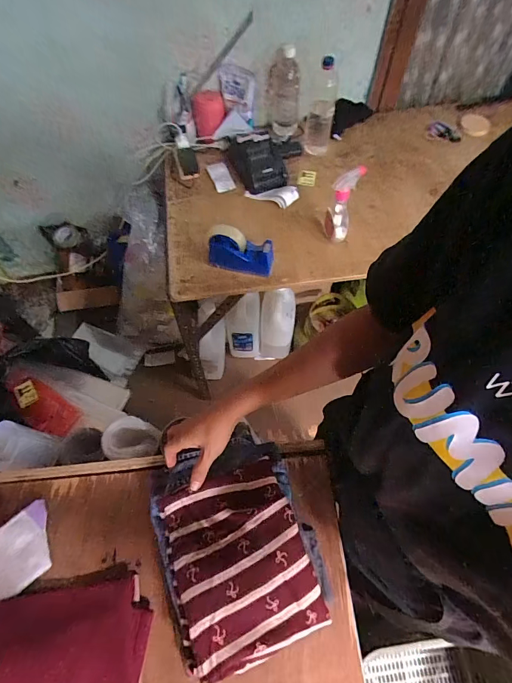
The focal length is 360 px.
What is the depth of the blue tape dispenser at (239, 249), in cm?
86.4
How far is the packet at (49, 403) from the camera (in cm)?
98.3
